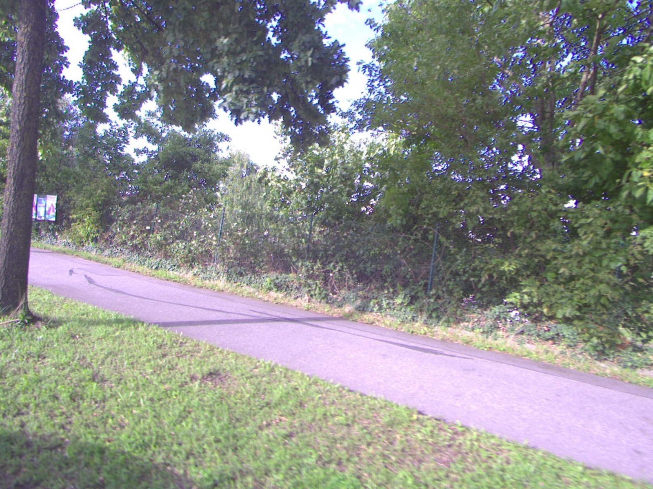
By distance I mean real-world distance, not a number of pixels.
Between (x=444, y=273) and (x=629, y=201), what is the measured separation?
2.94 m

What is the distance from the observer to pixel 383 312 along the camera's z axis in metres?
7.67

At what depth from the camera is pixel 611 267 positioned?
5963mm

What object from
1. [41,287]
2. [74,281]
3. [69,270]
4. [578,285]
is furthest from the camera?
[69,270]

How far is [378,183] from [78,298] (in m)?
7.17

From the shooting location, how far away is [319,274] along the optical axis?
27.4 ft

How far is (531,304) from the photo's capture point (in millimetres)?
6769

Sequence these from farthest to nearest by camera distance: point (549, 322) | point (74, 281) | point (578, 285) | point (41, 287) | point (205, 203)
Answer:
point (205, 203) > point (74, 281) > point (41, 287) > point (549, 322) > point (578, 285)

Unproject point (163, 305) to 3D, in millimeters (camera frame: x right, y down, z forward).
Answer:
(-2887, 1036, 6942)

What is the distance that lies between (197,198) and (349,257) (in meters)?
5.31

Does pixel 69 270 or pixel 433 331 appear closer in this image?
pixel 433 331

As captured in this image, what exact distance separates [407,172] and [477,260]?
6.24 ft

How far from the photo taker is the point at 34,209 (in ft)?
15.9

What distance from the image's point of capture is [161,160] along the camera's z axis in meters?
13.3

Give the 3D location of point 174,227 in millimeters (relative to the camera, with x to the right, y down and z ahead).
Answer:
(-4259, -441, 11083)

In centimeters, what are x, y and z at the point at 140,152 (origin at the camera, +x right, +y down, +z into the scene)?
(-657, -312, 1394)

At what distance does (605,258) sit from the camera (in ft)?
19.8

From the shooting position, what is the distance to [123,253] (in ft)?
39.0

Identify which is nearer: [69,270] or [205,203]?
[69,270]

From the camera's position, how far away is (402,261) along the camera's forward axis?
8.03m

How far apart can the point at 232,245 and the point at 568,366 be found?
7.15 metres

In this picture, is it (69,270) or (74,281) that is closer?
(74,281)

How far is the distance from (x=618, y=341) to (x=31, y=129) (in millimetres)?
8125
